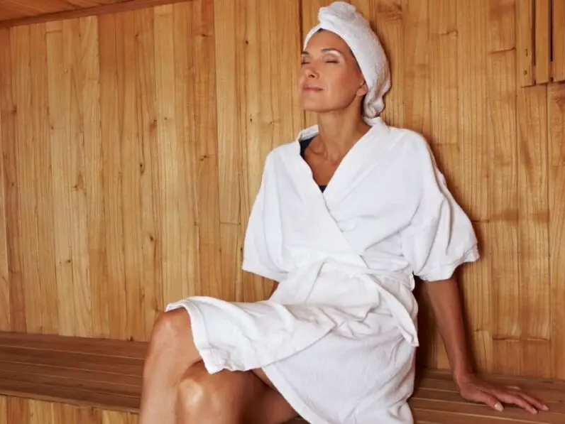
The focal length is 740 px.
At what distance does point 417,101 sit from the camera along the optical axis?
7.34 feet

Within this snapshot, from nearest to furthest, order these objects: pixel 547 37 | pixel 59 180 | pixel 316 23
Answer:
pixel 547 37 → pixel 316 23 → pixel 59 180

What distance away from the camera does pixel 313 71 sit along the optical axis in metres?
2.00

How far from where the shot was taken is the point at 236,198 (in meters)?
2.53

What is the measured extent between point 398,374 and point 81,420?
88 cm

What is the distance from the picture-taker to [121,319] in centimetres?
277

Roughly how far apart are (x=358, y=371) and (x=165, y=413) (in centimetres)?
45

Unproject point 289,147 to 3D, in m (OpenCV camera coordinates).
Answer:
(0.02, -0.19, 2.15)

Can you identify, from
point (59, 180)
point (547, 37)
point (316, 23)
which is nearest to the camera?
point (547, 37)

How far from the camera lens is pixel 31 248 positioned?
2923 mm

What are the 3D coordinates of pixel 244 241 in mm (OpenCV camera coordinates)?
(-120, 94, 2356)

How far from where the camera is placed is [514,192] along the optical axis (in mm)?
2134

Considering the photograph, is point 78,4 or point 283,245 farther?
point 78,4

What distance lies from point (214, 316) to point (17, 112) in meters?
1.69

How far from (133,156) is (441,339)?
4.13ft

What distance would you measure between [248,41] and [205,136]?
1.16 ft

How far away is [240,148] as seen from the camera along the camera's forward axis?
251 centimetres

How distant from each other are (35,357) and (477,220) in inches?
60.7

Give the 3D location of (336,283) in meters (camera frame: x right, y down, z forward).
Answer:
(0.14, 0.18, 1.89)

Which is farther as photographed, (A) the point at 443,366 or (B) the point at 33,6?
(B) the point at 33,6

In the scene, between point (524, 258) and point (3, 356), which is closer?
point (524, 258)

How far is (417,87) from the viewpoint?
7.34 feet

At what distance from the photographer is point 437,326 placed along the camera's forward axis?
2.19 m
